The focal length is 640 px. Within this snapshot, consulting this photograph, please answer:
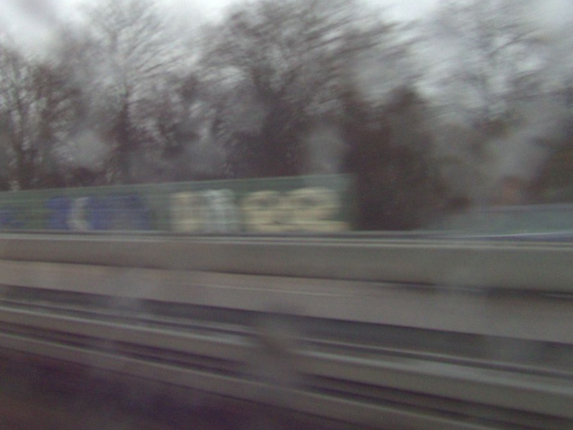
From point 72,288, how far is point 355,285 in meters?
8.95

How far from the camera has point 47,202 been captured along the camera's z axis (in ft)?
94.1

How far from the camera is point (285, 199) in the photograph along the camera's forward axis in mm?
22140

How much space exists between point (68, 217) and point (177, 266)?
84.5ft

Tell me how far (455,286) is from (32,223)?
29.3 meters

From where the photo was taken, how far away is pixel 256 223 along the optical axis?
22654 millimetres

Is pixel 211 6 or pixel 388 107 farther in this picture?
pixel 388 107

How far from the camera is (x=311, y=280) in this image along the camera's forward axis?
3.39m

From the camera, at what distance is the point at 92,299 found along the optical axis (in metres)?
9.56

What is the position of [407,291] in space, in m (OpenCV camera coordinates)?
(0.54, 0.35, 3.14)

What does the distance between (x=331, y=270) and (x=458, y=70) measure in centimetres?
3031

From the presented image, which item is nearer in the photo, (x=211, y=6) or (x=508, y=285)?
(x=211, y=6)

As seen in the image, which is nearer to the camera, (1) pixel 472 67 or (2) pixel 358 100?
(2) pixel 358 100

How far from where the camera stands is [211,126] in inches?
1137

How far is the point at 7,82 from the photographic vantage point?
1701 inches

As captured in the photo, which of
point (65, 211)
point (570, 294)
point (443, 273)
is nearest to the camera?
point (570, 294)

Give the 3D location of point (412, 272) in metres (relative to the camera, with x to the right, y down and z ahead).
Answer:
(0.57, 0.26, 3.14)

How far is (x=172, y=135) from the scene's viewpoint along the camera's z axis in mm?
30698

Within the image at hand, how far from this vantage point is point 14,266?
15.8 ft

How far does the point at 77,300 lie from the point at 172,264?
6.17 meters

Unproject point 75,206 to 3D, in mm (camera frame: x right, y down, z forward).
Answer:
(-9465, -385, 27546)

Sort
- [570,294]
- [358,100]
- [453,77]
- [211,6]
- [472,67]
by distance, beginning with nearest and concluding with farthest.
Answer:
1. [211,6]
2. [570,294]
3. [358,100]
4. [472,67]
5. [453,77]

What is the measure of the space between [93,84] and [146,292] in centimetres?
2642
